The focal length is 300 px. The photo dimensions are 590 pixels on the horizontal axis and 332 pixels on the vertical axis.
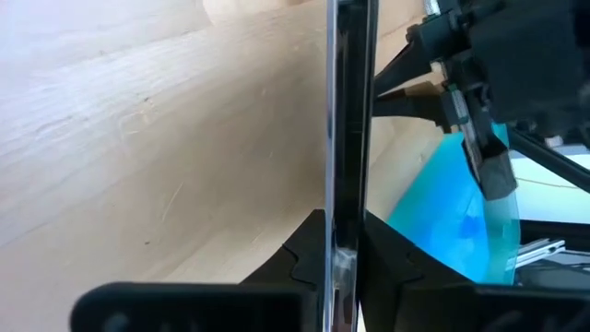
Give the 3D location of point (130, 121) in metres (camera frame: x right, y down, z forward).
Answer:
(-0.071, -0.020, 0.126)

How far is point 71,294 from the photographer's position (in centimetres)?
10.9

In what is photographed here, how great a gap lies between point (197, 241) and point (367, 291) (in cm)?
9.9

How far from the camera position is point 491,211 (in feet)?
1.40

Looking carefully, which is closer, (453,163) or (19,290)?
(19,290)

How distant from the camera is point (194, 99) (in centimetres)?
14.8

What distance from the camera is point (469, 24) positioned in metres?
0.17

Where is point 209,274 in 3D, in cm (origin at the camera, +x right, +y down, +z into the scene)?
(-4.4, 5.3, 15.0)

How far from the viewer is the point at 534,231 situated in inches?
19.21

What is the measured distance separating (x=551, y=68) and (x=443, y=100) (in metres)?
0.07

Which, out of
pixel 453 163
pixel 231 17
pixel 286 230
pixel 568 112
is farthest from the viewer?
pixel 453 163

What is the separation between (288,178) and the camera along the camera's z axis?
192 mm

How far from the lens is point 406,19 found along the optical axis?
342 mm

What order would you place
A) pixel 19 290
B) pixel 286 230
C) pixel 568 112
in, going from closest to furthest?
1. pixel 19 290
2. pixel 568 112
3. pixel 286 230

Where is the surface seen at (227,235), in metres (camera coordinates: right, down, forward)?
(-0.037, 0.035, 0.158)

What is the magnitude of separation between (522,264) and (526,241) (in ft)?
0.14

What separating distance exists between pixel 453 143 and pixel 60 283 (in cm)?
41.5

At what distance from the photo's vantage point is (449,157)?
361 mm

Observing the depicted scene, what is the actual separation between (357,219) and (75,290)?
10.8 centimetres

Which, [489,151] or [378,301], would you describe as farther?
[489,151]

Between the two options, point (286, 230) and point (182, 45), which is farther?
point (286, 230)

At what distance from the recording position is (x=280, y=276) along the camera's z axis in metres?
0.06

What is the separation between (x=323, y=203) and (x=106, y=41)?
0.16m
